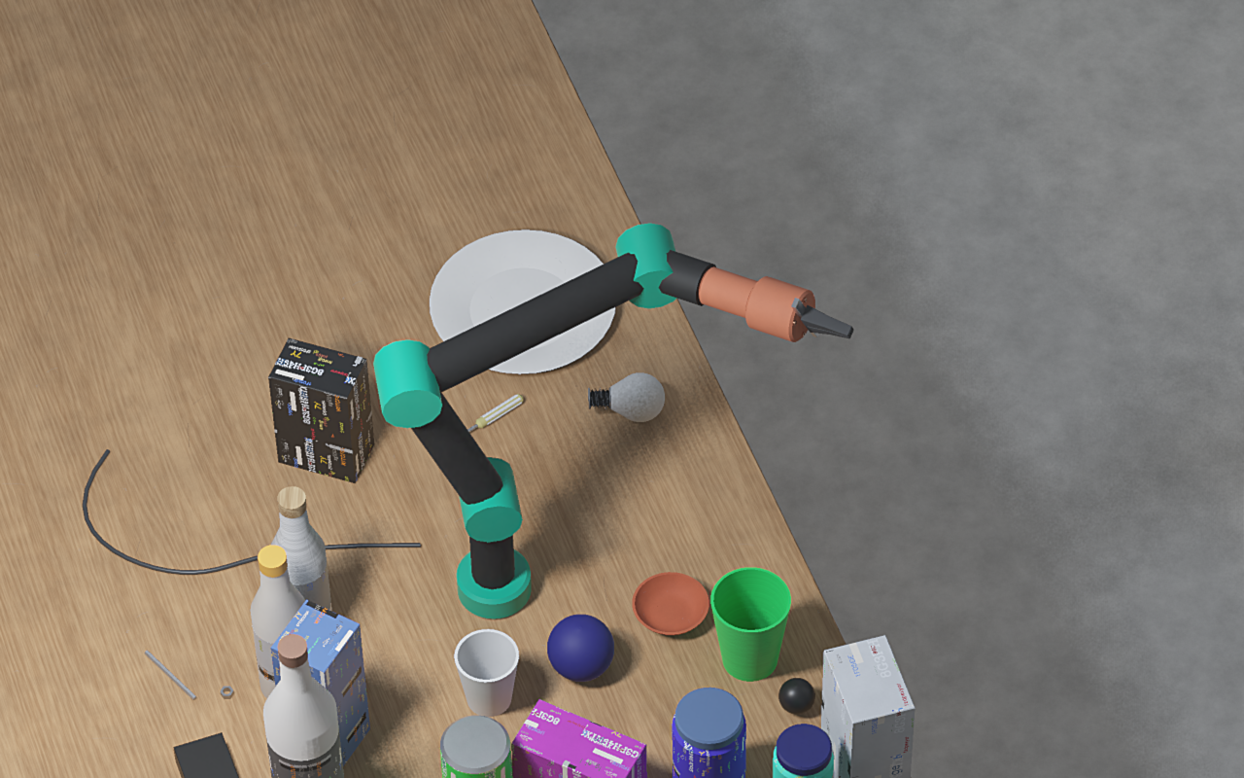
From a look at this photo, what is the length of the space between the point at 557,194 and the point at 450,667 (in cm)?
69.1

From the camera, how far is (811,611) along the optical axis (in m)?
5.017

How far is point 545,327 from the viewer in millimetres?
4794

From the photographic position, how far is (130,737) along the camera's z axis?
4.923 metres

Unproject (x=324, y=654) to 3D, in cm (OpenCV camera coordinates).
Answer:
(-31.0, 27.7, 474.9)

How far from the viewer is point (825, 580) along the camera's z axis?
6145 mm

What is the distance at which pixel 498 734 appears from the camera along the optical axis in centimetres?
478.7

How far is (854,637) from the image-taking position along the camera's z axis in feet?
19.965

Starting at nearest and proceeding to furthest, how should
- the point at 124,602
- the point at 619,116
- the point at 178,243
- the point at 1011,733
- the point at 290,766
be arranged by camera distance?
1. the point at 290,766
2. the point at 124,602
3. the point at 178,243
4. the point at 1011,733
5. the point at 619,116

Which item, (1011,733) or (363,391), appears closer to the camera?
(363,391)

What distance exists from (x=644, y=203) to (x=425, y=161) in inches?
45.81

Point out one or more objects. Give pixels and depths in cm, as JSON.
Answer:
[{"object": "box", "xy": [322, 410], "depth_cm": 504.7}, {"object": "ball", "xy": [796, 695], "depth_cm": 490.2}]

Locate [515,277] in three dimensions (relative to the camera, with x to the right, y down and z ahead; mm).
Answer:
(-124, -130, 5316)

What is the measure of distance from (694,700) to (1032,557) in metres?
1.467

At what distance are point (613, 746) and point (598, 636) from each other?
0.495 feet

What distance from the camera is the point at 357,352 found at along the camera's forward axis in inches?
206.84

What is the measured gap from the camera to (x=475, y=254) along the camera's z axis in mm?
5325
